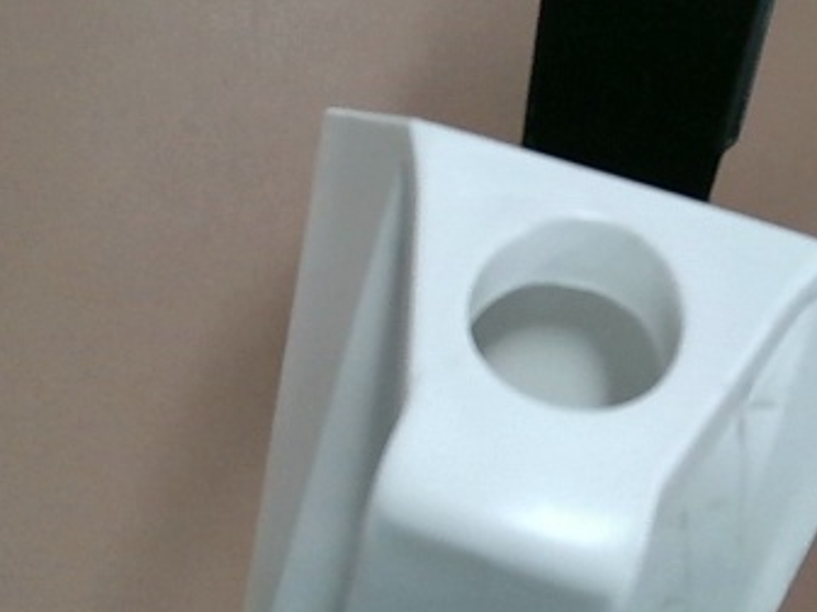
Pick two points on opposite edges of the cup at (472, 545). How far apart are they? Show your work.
Actual size ≈ 7.4 cm
Endpoints: (263, 510), (783, 597)
Apparent size = √((783 - 263)² + (597 - 510)²) = 527 px
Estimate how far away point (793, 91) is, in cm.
59.1
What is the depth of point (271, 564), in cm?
13.5
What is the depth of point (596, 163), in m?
0.205
